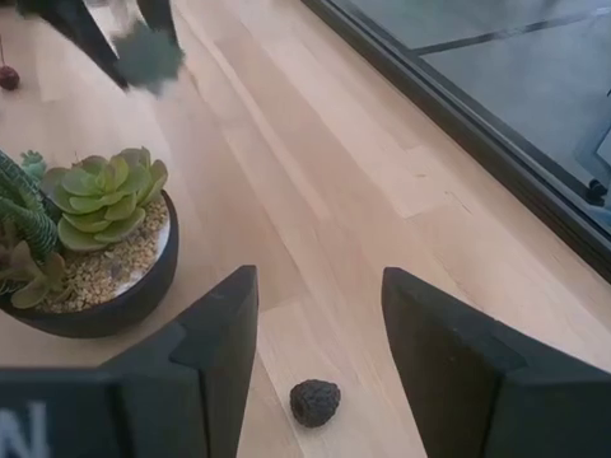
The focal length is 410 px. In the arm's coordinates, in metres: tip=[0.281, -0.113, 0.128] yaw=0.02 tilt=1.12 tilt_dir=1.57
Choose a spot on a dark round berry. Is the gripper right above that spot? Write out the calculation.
Dark round berry: pixel (316, 401)
Where the gripper would land: (288, 451)
Offset right in the picture ~ 0.014 m
Offset up in the picture ~ 0.020 m
Picture right, in the arm's axes = (cos(yaw), sin(yaw)) = (cos(0.02), sin(0.02)) = (1.000, 0.020)
Picture up, in the arm's axes = (-sin(yaw), cos(yaw)) = (-0.020, 1.000)
Move = offset right * picture right + offset up * picture up = 0.014 * (1.000, 0.020) + 0.020 * (-0.020, 1.000) = (0.014, 0.020) m
Goal = tip + move = (0.281, -0.113) + (0.014, 0.020) = (0.295, -0.093) m
Length of the move = sqrt(0.014**2 + 0.020**2) = 0.024 m
Lined up (within 0.02 m)? 0.024 >= 0.02, so no
